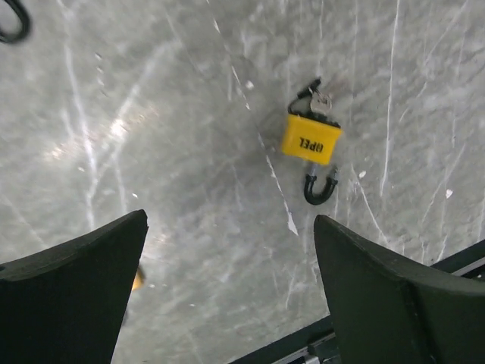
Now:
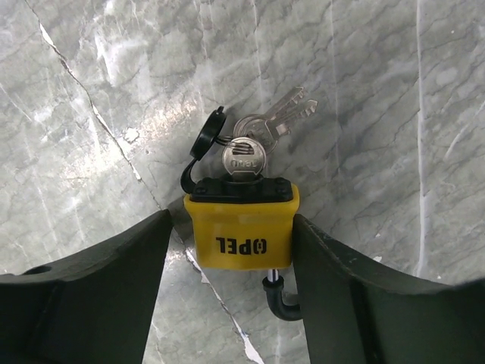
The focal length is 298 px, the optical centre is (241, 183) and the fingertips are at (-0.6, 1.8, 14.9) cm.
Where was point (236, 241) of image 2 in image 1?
[309, 141]
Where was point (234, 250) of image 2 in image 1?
[307, 146]
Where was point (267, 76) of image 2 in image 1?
[322, 66]
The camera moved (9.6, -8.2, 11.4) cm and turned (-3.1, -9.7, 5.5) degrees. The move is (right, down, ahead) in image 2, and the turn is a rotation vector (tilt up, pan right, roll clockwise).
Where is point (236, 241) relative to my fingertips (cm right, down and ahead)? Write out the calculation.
Match in image 1: (309, 141)
Lens distortion: small
Corrected for the turn = (309, 141) rotated by (3.1, 9.7, -5.5) degrees = (360, 112)
Disparity in y = 112 − 241 = -129 px
Pixels from centre = 112 − 183 = -71 px
Depth = (focal length × move down − pixels from centre × move ahead) ÷ disparity = (298 × (-8.2) − (-71) × 11.4) ÷ (-129) = (-2443.6 − (-809.4)) ÷ (-129) = -1634.2 ÷ (-129) = 12.7 cm
Right of the camera = (x − centre x) × depth ÷ focal length = (236 − 241) × 12.7 ÷ 298 = -0.2 cm
Down from the camera = (y − centre y) × depth ÷ focal length = (241 − 183) × 12.7 ÷ 298 = 2.5 cm
From the fingertips = (right, down, depth) − fingertips = (-0.2, 2.5, 12.7) − (-0.6, 1.8, 14.9) = (0.4, 0.7, -2.2) cm
Between the fingers? maybe
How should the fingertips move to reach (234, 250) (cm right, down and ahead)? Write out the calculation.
Match in image 1: (307, 146)
Lens distortion: small
Corrected for the turn = (307, 146) rotated by (3.1, 9.7, -5.5) degrees = (358, 118)
Disparity in y = 118 − 250 = -132 px
Pixels from centre = 118 − 183 = -65 px
Depth = (focal length × move down − pixels from centre × move ahead) ÷ disparity = (298 × (-8.2) − (-65) × 11.4) ÷ (-132) = (-2443.6 − (-741)) ÷ (-132) = -1702.6 ÷ (-132) = 12.9 cm
Right of the camera = (x − centre x) × depth ÷ focal length = (234 − 241) × 12.9 ÷ 298 = -0.3 cm
Down from the camera = (y − centre y) × depth ÷ focal length = (250 − 183) × 12.9 ÷ 298 = 2.9 cm
From the fingertips = (right, down, depth) − fingertips = (-0.3, 2.9, 12.9) − (-0.6, 1.8, 14.9) = (0.3, 1.1, -2.0) cm
Between the fingers? yes
